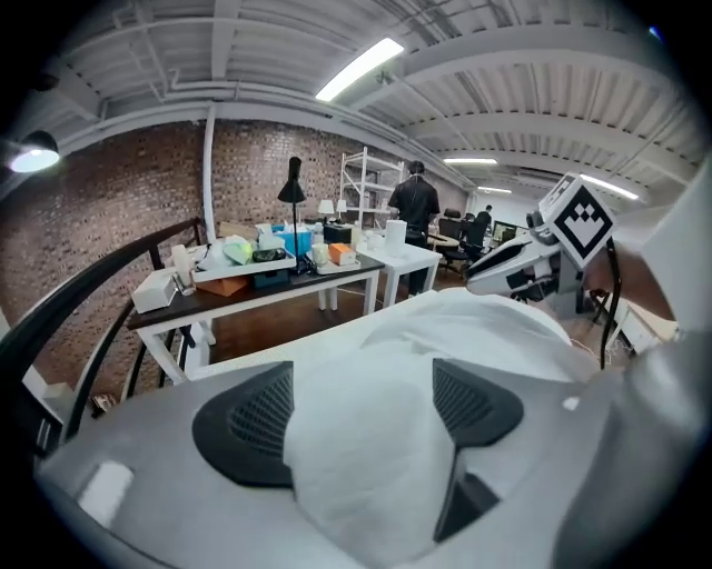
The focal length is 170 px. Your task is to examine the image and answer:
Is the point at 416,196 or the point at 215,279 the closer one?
the point at 215,279

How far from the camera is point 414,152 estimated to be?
3427 mm

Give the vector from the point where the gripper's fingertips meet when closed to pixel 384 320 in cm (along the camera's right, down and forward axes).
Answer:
(6.1, 6.3, 36.4)

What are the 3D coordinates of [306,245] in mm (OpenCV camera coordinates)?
(-325, -213, 981)

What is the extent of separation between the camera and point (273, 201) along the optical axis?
7.521 ft

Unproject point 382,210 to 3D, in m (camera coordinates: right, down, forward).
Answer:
(0.390, -1.249, 2.876)

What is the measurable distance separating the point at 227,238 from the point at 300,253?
44.2cm

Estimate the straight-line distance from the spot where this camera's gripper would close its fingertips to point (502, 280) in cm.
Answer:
18.0

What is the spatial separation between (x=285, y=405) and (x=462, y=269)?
3847 millimetres

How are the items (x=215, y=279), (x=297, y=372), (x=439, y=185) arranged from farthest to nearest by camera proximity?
(x=439, y=185) → (x=215, y=279) → (x=297, y=372)

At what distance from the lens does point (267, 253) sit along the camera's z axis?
2.027 feet

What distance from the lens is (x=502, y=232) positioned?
4764 millimetres

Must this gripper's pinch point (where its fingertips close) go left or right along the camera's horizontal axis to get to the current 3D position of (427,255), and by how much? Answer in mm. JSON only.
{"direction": "right", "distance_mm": 499}

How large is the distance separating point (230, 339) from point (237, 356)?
0.230m

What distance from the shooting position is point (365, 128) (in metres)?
2.507

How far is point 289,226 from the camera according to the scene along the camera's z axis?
1.056 metres

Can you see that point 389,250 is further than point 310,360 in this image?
Yes

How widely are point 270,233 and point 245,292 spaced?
0.897ft

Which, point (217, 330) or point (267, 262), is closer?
point (267, 262)

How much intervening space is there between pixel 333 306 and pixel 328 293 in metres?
0.141

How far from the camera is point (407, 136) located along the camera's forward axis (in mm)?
2893

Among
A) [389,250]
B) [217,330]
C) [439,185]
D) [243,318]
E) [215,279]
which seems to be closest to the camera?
[215,279]

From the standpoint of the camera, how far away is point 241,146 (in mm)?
1704

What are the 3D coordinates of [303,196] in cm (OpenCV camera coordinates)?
(-27.4, -40.5, 73.8)

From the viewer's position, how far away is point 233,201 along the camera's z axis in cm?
194.6

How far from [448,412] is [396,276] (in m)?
0.910

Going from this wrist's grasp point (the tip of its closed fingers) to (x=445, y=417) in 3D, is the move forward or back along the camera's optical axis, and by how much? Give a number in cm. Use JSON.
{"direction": "back", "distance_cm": 3.6}
